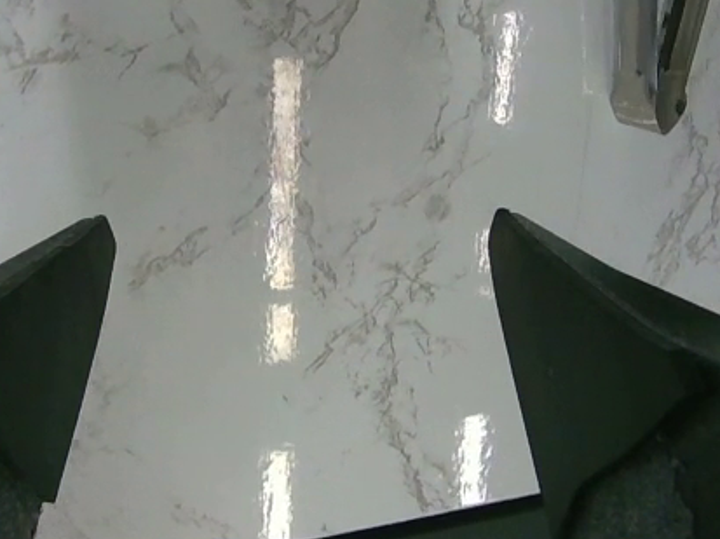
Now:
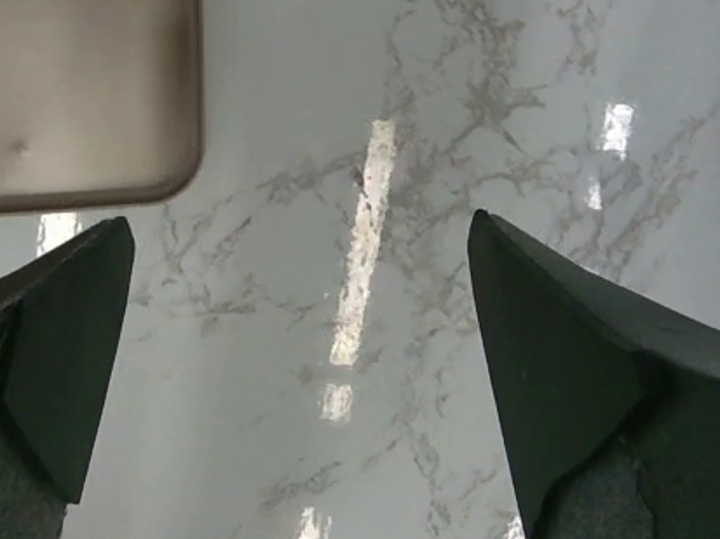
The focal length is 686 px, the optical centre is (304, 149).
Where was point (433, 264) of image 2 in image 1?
out of view
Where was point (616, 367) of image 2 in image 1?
on the gripper
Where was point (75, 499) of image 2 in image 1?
on the gripper
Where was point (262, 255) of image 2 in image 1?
out of view
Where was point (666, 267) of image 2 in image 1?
out of view
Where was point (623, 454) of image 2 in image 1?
on the gripper
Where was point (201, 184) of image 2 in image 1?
out of view
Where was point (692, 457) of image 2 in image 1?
on the gripper
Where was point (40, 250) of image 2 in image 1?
out of view
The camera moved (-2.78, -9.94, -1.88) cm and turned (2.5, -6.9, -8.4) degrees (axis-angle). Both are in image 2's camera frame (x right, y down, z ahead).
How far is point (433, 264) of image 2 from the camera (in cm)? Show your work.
In image 1: out of view, so can't triangulate
Estimated depth ~ 29.2 cm
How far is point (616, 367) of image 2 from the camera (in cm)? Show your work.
In image 1: it moves with the camera, so can't triangulate
Estimated depth ~ 7.8 cm
